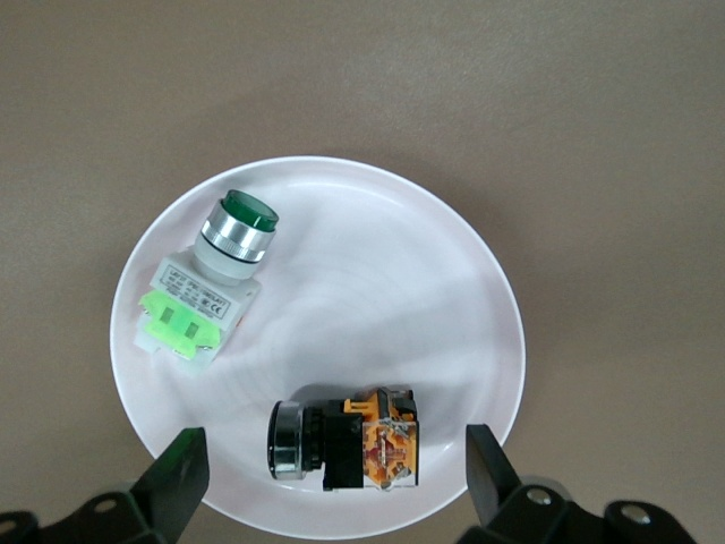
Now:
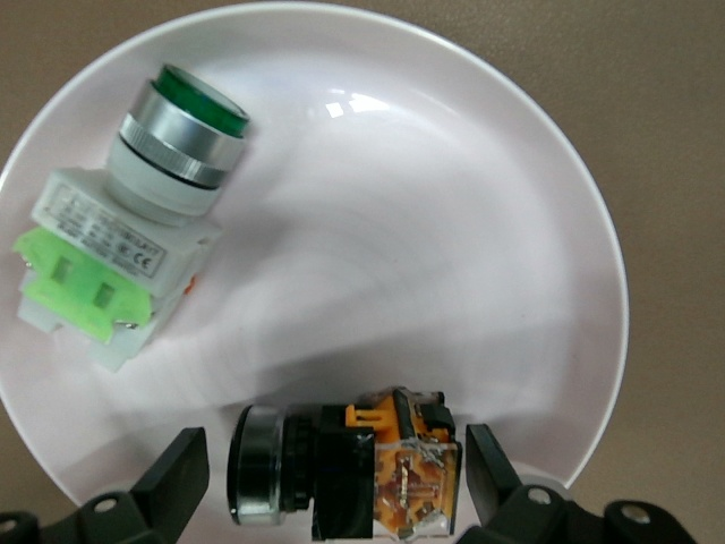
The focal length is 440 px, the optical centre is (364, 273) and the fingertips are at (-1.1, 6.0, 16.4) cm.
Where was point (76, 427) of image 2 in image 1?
[162, 416]
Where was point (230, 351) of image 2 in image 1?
[266, 364]
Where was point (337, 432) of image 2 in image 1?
[338, 416]
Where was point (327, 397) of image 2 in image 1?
[333, 394]
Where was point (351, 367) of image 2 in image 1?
[348, 373]
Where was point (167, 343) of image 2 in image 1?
[223, 360]
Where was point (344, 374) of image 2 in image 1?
[344, 378]
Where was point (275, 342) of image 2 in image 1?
[296, 357]
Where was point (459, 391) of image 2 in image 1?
[423, 388]
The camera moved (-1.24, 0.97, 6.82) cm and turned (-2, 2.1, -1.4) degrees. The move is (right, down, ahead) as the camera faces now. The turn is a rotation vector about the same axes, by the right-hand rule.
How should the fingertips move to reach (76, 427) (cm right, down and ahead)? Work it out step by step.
Match in image 1: (162, 416)
Lens distortion: small
Corrected for the turn = (162, 416) rotated by (2, -2.1, 1.4) degrees = (141, 396)
Parallax in x = 141 - 76 = 65 px
Pixels from centre = 141 - 364 = -223 px
Depth = (focal length · move right - pixels from centre · move ahead) / parallax = (440 · (-1.24) - (-223) · 6.82) / 65 = (-545.6 - (-1520.86)) / 65 = 975.26 / 65 = 15.0 cm
Right of the camera ≈ -10.0 cm
Down from the camera ≈ 5.3 cm
From the fingertips = (right, down, depth) - fingertips = (-10.0, 5.3, 15.0) - (-1.1, 6.0, 16.4) = (-8.9, -0.7, -1.4) cm
Between the fingers? no
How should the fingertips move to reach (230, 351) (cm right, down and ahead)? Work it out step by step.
Match in image 1: (266, 364)
Lens distortion: small
Corrected for the turn = (266, 364) rotated by (2, -2.1, 1.4) degrees = (248, 346)
Parallax in x = 248 - 230 = 18 px
Pixels from centre = 248 - 364 = -116 px
Depth = (focal length · move right - pixels from centre · move ahead) / parallax = (440 · (-1.24) - (-116) · 6.82) / 18 = (-545.6 - (-791.12)) / 18 = 245.52 / 18 = 13.6 cm
Right of the camera = (x - centre x) · depth / focal length = (230 - 364) · 13.6 / 440 = -4.1 cm
Down from the camera = (y - centre y) · depth / focal length = (351 - 273) · 13.6 / 440 = 2.4 cm
From the fingertips = (right, down, depth) - fingertips = (-4.1, 2.4, 13.6) - (-1.1, 6.0, 16.4) = (-3.0, -3.6, -2.8) cm
Between the fingers? no
